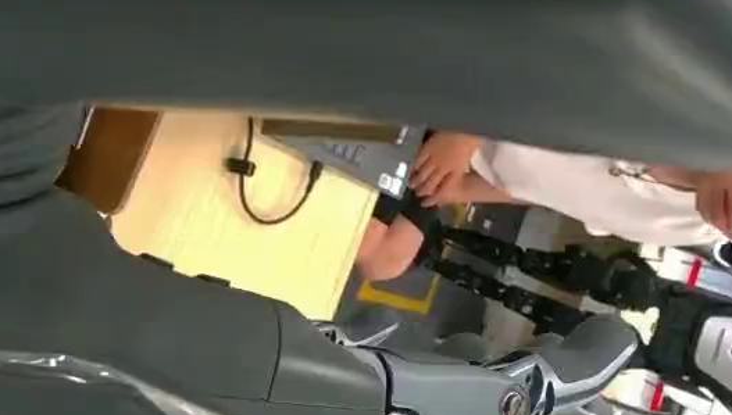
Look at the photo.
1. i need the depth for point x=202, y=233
546 millimetres.
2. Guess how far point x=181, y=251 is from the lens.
533 millimetres.
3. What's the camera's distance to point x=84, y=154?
348 millimetres.
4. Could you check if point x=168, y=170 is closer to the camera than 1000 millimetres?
Yes.
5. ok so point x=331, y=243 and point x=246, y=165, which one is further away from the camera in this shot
Point x=331, y=243.
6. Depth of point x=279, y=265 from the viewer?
634 millimetres.
